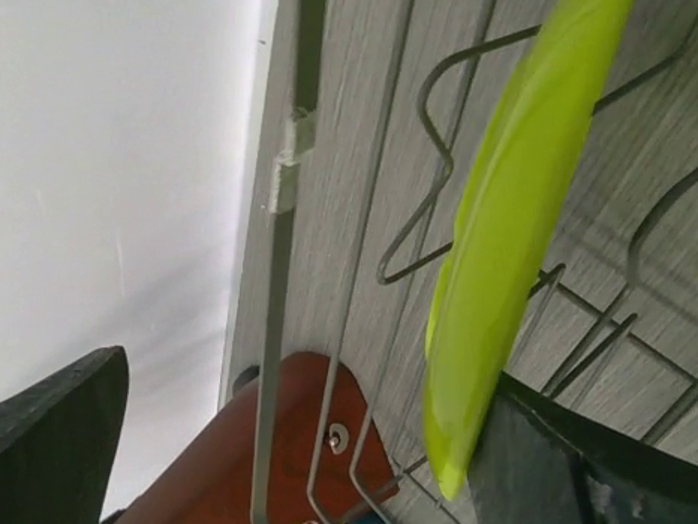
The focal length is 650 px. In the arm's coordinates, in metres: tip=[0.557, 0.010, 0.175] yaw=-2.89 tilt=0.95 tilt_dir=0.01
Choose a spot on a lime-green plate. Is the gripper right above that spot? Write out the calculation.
Lime-green plate: at (535, 135)
Where the gripper would land: (649, 178)
Gap right in the picture ≈ 0.037 m (measured parallel to the ground, though from here the point appears left of the landing spot)
Gap up in the picture ≈ 0.066 m
Picture right, in the arm's axes = (cos(yaw), sin(yaw)) = (cos(-2.89), sin(-2.89)) = (-0.969, -0.249)
Picture up, in the arm's axes = (-sin(yaw), cos(yaw)) = (0.249, -0.969)
Move = gap right × picture right + gap up × picture up = 0.037 × (-0.969, -0.249) + 0.066 × (0.249, -0.969) = (-0.019, -0.073) m
Goal = tip + move = (0.557, 0.010) + (-0.019, -0.073) = (0.538, -0.063) m
Length of the move = √((-0.019)² + (-0.073)²) = 0.075 m
Lined up (within 0.02 m)? 0.075 ≥ 0.02, so no
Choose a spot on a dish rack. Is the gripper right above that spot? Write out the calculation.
Dish rack: at (596, 319)
Where the gripper would land: (649, 178)
Gap right in the picture ≈ 0.000 m
Gap up in the picture ≈ -0.065 m
Picture right, in the arm's axes = (cos(yaw), sin(yaw)) = (cos(-2.89), sin(-2.89)) = (-0.969, -0.249)
Picture up, in the arm's axes = (-sin(yaw), cos(yaw)) = (0.249, -0.969)
Move = gap right × picture right + gap up × picture up = 0.000 × (-0.969, -0.249) + (-0.065) × (0.249, -0.969) = (-0.016, 0.063) m
Goal = tip + move = (0.557, 0.010) + (-0.016, 0.063) = (0.541, 0.073) m
Length of the move = √((-0.016)² + 0.063²) = 0.065 m
Lined up (within 0.02 m)? 0.065 ≥ 0.02, so no
